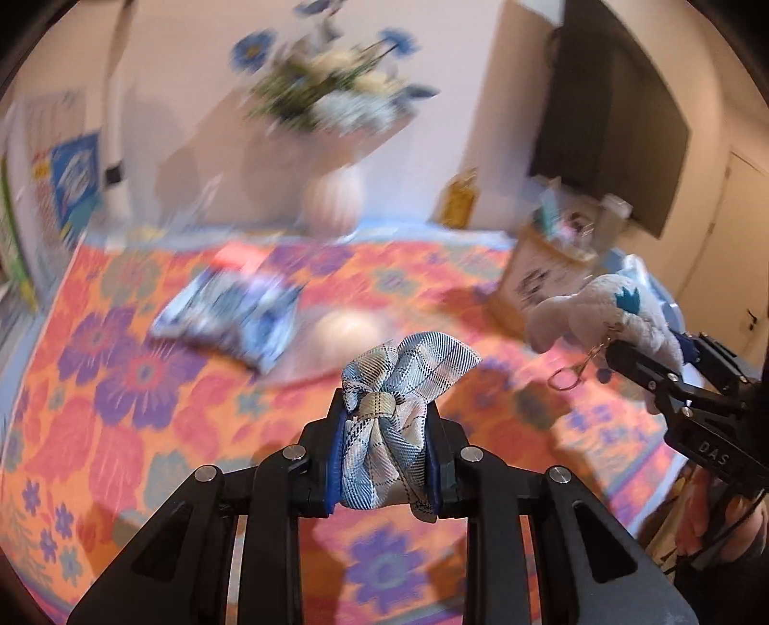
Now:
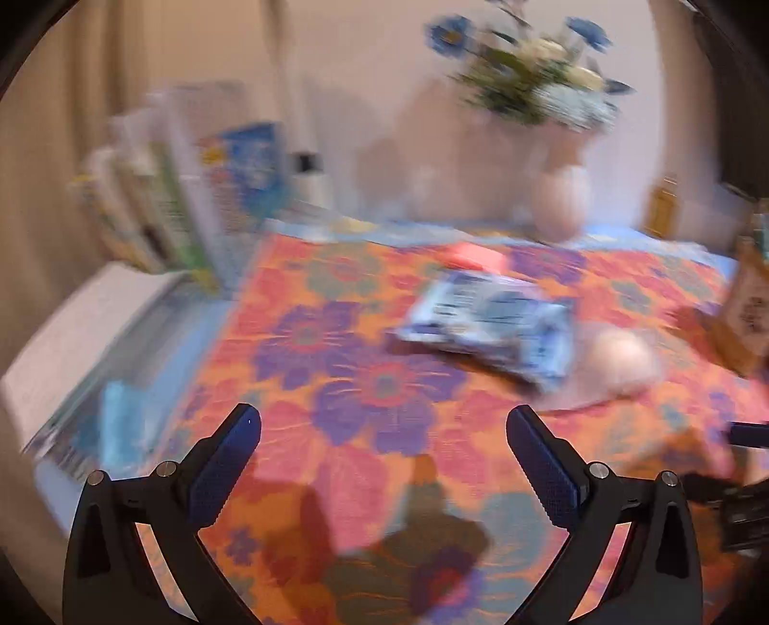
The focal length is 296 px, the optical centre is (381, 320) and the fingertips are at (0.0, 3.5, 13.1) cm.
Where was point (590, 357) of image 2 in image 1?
[310, 337]
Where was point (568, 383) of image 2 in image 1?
[289, 361]
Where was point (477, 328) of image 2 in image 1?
[205, 319]
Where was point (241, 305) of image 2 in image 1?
[51, 315]
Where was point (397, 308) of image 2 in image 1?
[163, 307]
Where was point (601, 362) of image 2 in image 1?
[318, 340]
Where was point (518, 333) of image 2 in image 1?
[237, 320]
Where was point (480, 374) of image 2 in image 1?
[217, 359]
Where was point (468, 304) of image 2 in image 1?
[206, 299]
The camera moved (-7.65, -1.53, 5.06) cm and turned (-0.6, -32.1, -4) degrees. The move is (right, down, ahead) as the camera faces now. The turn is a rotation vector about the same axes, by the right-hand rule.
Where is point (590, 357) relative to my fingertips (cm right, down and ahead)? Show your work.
Same point in image 1: (310, 337)
Lens distortion: too large to triangulate
Estimated depth ≈ 17.0 cm
Right of the camera ≈ 14.8 cm
Down from the camera ≈ 2.6 cm
From the fingertips = (right, down, depth) - fingertips = (14.8, 2.6, 17.0) - (0.0, 3.5, 13.1) = (14.8, -0.9, 3.9) cm
Is that point where the fingertips would close? no
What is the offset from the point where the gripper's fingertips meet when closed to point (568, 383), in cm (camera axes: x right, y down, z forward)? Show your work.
Same point in image 1: (289, 361)
Lens distortion: too large to triangulate
Estimated depth ≈ 17.2 cm
Right of the camera ≈ 12.9 cm
Down from the camera ≈ 4.4 cm
From the fingertips = (right, down, depth) - fingertips = (12.9, 4.4, 17.2) - (0.0, 3.5, 13.1) = (12.9, 0.9, 4.1) cm
Is that point where the fingertips would close? no
